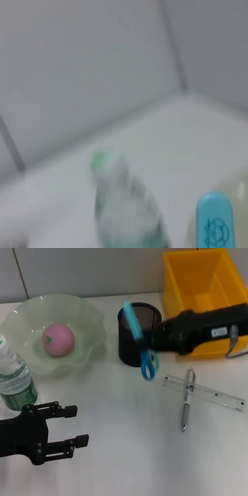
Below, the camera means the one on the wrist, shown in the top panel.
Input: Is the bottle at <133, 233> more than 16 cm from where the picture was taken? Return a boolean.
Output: true
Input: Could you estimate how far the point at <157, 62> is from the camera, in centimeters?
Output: Roughly 87.5 cm.
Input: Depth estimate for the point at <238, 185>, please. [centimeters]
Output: Its depth is about 50.2 cm.
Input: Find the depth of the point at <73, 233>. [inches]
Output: That's 24.1 in.
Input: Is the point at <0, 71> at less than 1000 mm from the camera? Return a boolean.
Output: true
